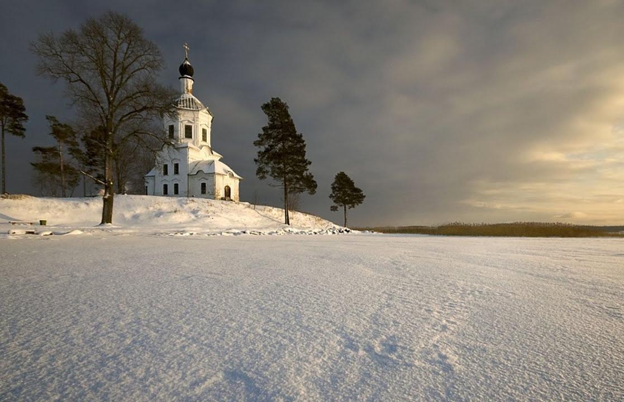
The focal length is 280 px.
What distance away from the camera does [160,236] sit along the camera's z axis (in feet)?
29.1

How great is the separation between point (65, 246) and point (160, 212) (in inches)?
651

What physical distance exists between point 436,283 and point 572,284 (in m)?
1.29

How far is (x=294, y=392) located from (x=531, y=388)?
874 millimetres

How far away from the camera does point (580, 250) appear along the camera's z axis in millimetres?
5816

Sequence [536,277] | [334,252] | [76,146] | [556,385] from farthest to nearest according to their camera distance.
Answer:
[76,146]
[334,252]
[536,277]
[556,385]

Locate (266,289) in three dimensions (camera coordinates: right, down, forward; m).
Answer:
(-0.39, 0.76, 2.38)

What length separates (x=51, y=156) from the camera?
1062 inches

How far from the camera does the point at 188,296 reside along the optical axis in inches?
84.9

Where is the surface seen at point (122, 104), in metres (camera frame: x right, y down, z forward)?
(-9.66, -4.93, 14.15)

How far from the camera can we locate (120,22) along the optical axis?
540 inches

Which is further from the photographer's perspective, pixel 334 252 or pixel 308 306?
pixel 334 252

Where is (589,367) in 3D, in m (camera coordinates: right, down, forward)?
(1.16, 0.69, 1.16)

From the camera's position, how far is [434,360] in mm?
1218

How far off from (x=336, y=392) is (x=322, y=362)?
7.8 inches

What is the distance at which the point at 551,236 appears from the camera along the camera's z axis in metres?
14.0

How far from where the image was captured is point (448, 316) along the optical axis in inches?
68.4

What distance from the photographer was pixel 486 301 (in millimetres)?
2041

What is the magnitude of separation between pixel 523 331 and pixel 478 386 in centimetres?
72

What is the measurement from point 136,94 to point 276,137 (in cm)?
1235

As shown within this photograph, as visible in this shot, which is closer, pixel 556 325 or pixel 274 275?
pixel 556 325

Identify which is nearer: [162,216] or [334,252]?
[334,252]

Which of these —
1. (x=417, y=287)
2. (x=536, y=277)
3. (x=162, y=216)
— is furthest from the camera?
(x=162, y=216)
